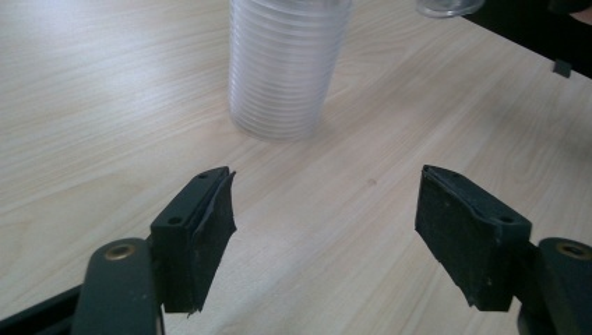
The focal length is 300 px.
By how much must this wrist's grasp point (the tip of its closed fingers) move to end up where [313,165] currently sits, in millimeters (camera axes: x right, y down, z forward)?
(3, -9, 100)

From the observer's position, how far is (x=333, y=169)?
8.45 inches

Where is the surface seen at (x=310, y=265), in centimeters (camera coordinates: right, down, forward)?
(0.8, 5.4, 16.6)

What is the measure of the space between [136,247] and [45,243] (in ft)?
0.398

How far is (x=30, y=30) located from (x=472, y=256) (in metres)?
0.348

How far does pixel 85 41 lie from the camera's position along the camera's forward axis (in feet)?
0.842

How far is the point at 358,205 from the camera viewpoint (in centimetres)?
19.9

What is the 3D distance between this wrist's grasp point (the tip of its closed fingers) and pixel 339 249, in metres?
0.076

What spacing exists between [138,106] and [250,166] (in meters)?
0.096

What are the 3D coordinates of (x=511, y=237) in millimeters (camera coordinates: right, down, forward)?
(47, 15, 66)

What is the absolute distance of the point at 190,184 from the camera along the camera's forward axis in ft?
0.285

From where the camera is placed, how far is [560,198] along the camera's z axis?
0.785 ft

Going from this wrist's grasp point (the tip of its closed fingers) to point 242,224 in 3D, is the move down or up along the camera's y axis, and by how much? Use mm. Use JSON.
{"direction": "down", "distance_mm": 25}

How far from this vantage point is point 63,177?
0.172 m

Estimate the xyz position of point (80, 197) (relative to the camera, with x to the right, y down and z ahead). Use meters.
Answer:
(-0.120, 0.016, 0.167)

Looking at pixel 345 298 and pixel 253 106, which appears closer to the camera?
pixel 345 298

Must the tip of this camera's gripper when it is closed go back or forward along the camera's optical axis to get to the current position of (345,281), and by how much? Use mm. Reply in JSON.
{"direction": "forward", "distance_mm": 51}

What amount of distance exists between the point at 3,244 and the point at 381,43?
0.369 meters

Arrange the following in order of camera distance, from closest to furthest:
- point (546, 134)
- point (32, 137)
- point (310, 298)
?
point (310, 298) < point (32, 137) < point (546, 134)

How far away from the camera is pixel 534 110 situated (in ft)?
1.054

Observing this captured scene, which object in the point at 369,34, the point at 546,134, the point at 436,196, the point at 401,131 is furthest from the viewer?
the point at 369,34

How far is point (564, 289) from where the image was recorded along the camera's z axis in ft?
0.170

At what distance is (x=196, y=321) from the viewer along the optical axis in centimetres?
13.9

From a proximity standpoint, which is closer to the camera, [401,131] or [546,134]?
[401,131]

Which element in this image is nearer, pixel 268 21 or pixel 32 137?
pixel 268 21

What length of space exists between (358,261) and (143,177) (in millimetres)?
137

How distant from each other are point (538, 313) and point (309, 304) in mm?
110
